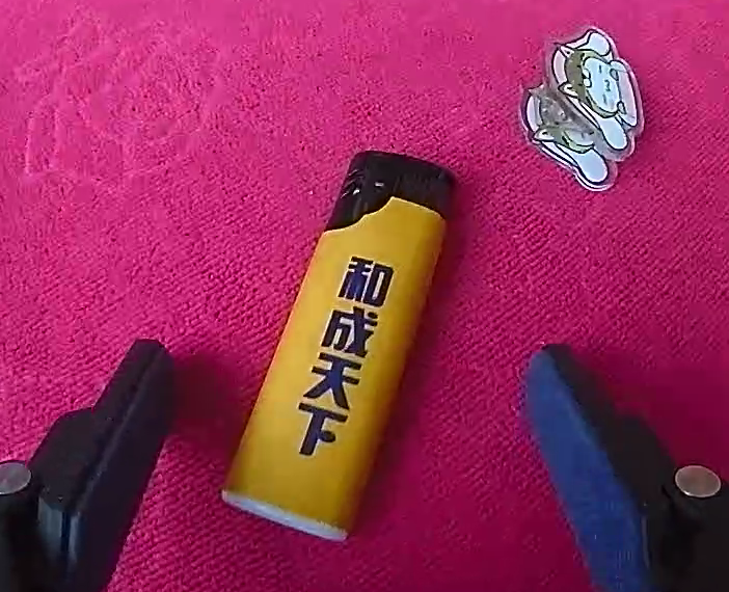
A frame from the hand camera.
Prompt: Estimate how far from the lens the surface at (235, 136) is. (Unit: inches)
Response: Close to 5.9 in.

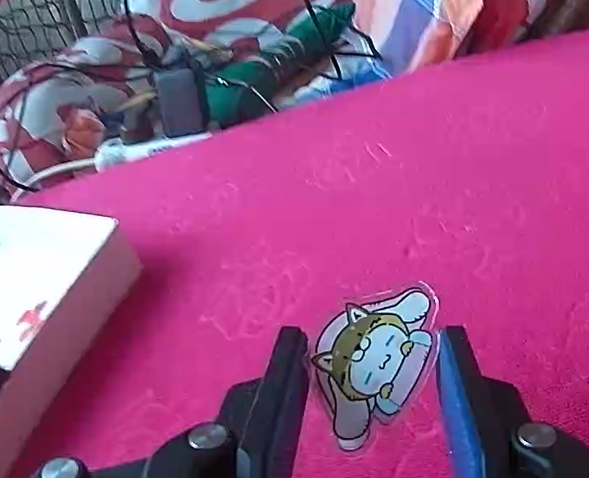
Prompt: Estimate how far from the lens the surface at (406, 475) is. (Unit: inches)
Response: Close to 6.5 in.

